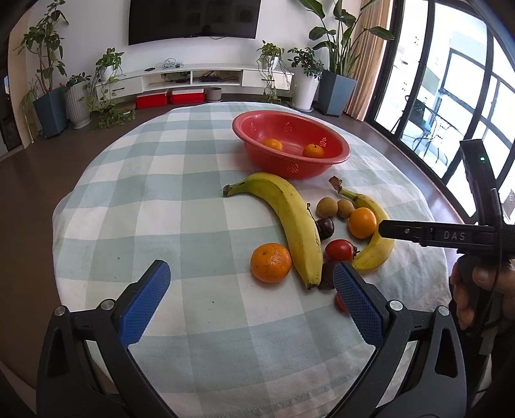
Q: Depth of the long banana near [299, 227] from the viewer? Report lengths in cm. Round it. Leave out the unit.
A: 20
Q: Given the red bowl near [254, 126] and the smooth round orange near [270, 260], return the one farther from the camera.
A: red bowl
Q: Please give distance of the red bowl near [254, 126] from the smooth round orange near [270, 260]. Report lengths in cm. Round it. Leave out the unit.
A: 27
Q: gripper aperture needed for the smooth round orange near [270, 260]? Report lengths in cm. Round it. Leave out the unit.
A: 4
